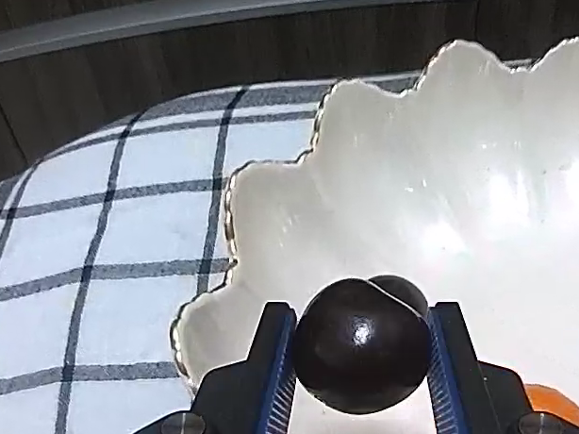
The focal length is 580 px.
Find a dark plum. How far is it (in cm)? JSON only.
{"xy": [359, 357], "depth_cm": 10.6}
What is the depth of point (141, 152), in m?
0.320
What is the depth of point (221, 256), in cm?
26.5
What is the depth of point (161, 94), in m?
0.647
